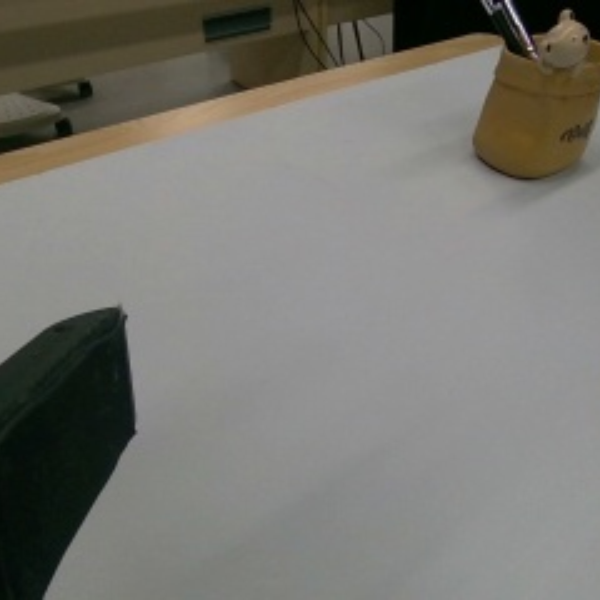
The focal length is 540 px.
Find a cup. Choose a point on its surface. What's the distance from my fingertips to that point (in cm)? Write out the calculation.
Where the fingertips would meet: pixel (362, 334), depth: about 11.4 cm
Cup: pixel (541, 103), depth: about 35.1 cm
Ahead = object depth - fingertip depth = 35.1 - 11.4 = 23.7 cm
Right of the fingertips: about 13.7 cm
Down from the fingertips: about -13.4 cm
Straight-line distance = sqrt(ahead^2 + right^2 + down^2) = sqrt(23.7^2 + 13.7^2 + (-13.4)^2) = 30.5 cm
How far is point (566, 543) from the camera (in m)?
0.19
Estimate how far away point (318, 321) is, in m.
0.28
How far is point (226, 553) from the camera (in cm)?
18.9
